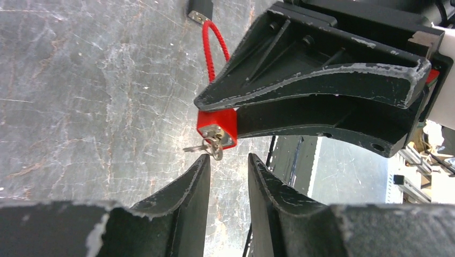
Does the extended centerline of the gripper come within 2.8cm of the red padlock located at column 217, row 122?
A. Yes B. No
A. Yes
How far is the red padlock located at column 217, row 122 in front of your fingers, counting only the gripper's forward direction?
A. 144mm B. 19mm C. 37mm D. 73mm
B. 19mm
